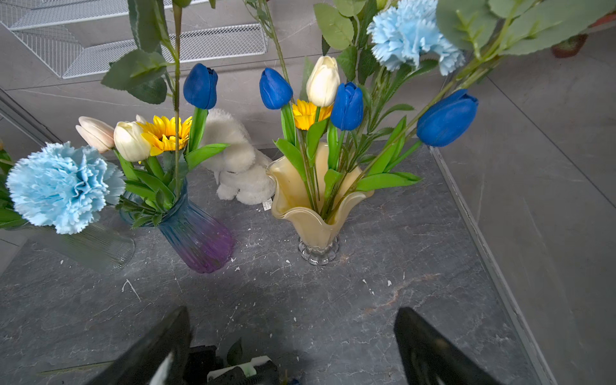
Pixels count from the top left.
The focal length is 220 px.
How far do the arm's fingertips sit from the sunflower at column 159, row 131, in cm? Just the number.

29.2

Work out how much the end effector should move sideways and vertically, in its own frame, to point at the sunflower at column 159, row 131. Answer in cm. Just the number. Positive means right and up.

[-18.4, +2.8]

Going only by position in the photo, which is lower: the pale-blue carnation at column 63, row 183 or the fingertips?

the fingertips

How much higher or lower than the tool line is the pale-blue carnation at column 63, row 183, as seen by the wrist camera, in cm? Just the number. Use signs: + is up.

+2.0

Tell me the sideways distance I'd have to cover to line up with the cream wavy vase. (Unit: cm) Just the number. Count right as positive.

-2.9

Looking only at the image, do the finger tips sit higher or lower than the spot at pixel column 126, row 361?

higher

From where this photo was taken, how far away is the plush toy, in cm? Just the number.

41.5

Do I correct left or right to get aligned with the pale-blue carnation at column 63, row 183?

left

